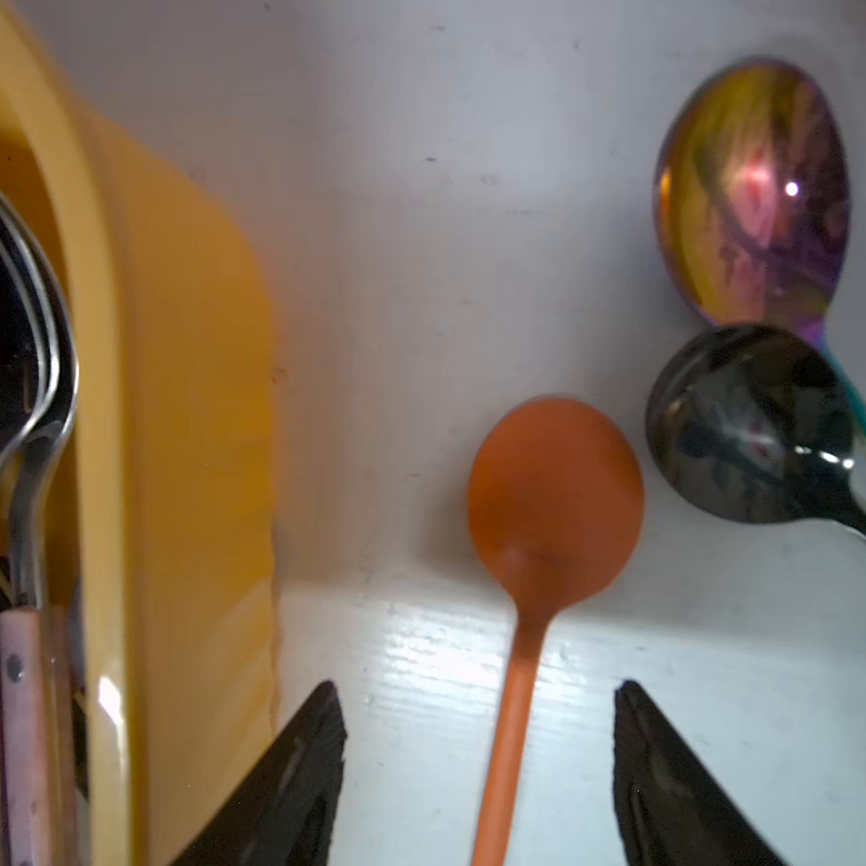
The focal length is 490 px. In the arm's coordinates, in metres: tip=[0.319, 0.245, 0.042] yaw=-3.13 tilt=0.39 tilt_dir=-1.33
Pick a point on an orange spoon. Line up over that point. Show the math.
Orange spoon: pixel (555, 491)
Where the gripper would land: (481, 630)
Error right in the picture: about 0.017 m
Error up in the picture: about 0.038 m
Picture right, in the arm's axes = (cos(yaw), sin(yaw)) = (cos(-3.13), sin(-3.13)) = (-1.000, -0.012)
Picture up, in the arm's axes = (-sin(yaw), cos(yaw)) = (0.012, -1.000)
Move = error right * picture right + error up * picture up = 0.017 * (-1.000, -0.012) + 0.038 * (0.012, -1.000) = (-0.017, -0.038) m
New position = tip + move = (0.319, 0.245) + (-0.017, -0.038) = (0.302, 0.207) m
Length of the move = sqrt((-0.017)^2 + (-0.038)^2) = 0.042 m
Lined up already (within 0.02 m)? 0.042 >= 0.02, so no
